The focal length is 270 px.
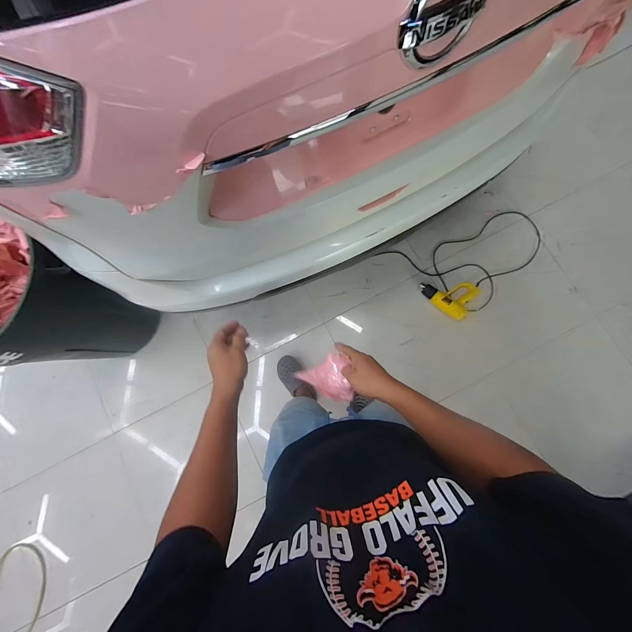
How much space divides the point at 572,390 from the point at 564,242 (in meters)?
0.809

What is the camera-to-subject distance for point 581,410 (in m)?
1.177

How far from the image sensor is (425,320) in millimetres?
1340

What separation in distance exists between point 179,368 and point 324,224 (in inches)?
50.74

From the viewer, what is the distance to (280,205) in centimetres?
65.1

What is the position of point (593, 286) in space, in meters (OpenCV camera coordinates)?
(1.410, -0.152, 1.397)

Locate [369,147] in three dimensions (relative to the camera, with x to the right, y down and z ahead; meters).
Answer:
(0.115, -0.364, 0.594)

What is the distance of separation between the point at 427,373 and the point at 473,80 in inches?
43.83

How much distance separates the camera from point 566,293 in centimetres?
130.0

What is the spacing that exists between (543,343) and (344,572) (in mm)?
1477

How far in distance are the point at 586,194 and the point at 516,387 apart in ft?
3.503

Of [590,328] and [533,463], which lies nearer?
[533,463]

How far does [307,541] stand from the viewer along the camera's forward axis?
0.252m

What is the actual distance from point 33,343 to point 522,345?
194.8cm

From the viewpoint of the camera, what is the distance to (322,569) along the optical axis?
0.735 feet

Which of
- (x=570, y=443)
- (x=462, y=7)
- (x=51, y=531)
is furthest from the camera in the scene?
(x=51, y=531)

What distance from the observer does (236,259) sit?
2.499 ft

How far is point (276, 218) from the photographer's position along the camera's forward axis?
2.245 feet

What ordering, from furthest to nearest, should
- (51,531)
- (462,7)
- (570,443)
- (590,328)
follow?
(51,531) → (590,328) → (570,443) → (462,7)

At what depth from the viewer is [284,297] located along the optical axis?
1394 millimetres

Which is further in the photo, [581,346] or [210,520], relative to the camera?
[581,346]

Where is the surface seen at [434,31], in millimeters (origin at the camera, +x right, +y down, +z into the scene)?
(148, -357, 345)

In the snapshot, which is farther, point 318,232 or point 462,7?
point 318,232
